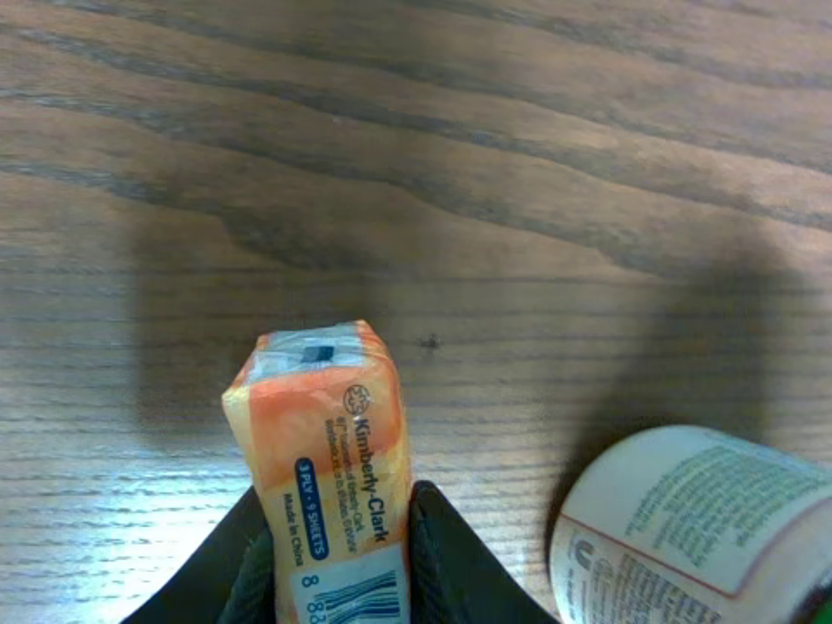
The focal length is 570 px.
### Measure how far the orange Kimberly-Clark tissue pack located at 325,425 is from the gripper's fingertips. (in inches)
1.0

